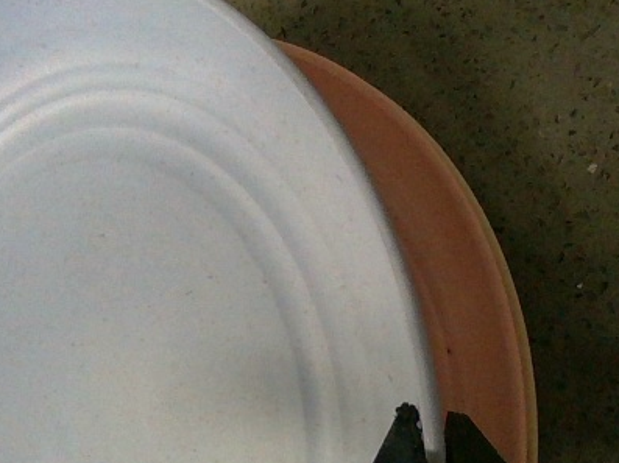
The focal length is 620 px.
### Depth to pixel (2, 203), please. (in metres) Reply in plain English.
Relative to the camera, pixel (2, 203) sits at a depth of 0.179 metres.

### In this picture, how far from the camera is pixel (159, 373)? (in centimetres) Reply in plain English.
In camera coordinates, pixel (159, 373) has a depth of 14.3 centimetres.

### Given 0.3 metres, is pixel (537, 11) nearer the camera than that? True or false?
True.

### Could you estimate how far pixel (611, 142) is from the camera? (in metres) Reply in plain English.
From the viewpoint of this photo, pixel (611, 142) is 0.155 metres away.

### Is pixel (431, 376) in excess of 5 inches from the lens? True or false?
False.

